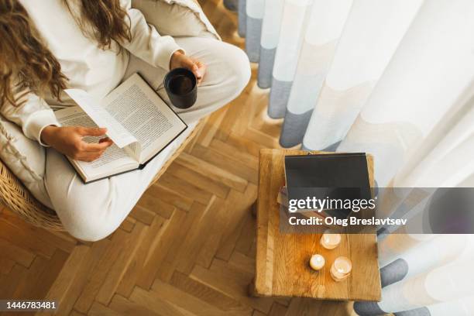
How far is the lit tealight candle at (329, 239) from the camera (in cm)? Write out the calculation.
Edges: (320, 237), (339, 243)
Real size ~ 4.6 cm
Apparent size = sqrt((339 - 320)**2 + (243 - 237)**2) = 20 px
Focal length ~ 430 px
Distance from the camera = focal length * real size / apparent size = 430 * 4.6 / 20 = 98.9 cm
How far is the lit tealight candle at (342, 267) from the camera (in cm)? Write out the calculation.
Edges: (340, 256), (340, 280)
Real size ~ 5.4 cm
Apparent size = 280 - 256 = 24 px
Distance from the camera = focal length * real size / apparent size = 430 * 5.4 / 24 = 96.8 cm
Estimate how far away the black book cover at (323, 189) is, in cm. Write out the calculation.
Edges: (285, 185), (370, 185)
Real size ~ 19.1 cm
Apparent size = 370 - 285 = 85 px
Distance from the camera = focal length * real size / apparent size = 430 * 19.1 / 85 = 96.6 cm
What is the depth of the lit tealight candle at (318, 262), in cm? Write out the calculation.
Edges: (317, 253), (317, 270)
Real size ~ 3.8 cm
Apparent size = 270 - 253 = 17 px
Distance from the camera = focal length * real size / apparent size = 430 * 3.8 / 17 = 96.1 cm
